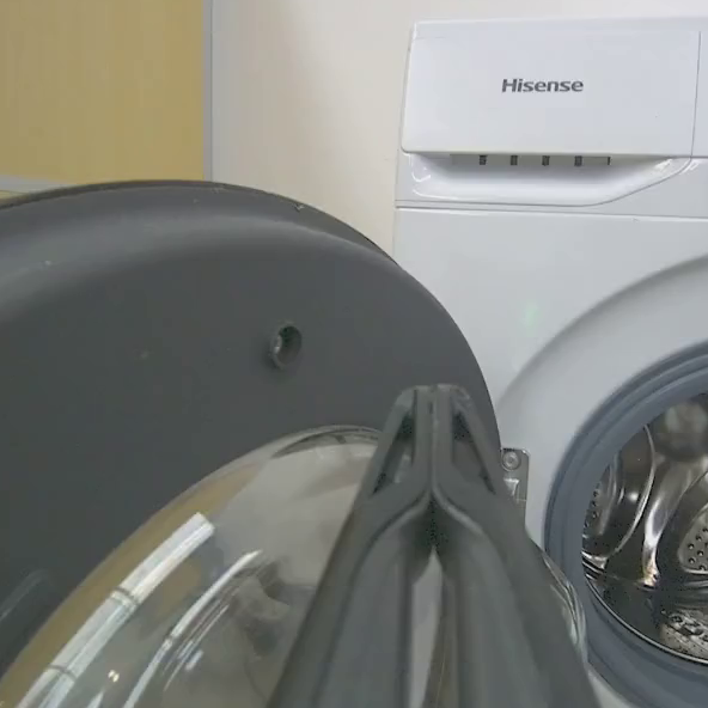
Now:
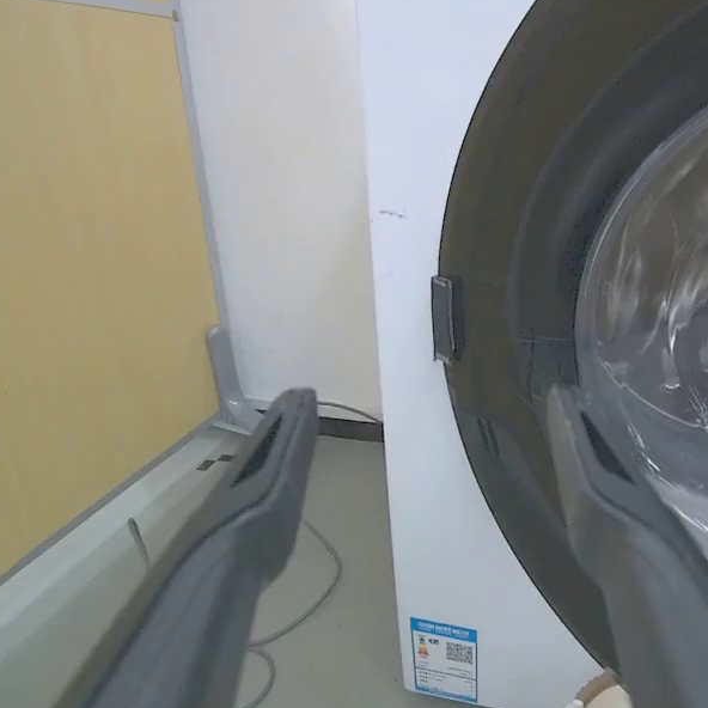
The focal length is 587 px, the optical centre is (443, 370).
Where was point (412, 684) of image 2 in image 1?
out of view
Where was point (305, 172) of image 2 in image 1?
hidden
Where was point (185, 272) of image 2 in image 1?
hidden
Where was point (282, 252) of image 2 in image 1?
hidden
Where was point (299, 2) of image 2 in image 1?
[322, 195]
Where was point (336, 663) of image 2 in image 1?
out of view
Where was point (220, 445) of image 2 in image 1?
hidden
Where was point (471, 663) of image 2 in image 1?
out of view
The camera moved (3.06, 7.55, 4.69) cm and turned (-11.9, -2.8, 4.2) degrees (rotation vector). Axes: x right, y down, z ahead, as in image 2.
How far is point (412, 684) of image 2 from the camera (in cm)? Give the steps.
Same point in image 1: out of view, so can't triangulate
Depth by eye ≈ 63.9 cm
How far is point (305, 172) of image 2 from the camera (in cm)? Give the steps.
Same point in image 1: hidden, so can't triangulate
Depth by eye ≈ 97.8 cm
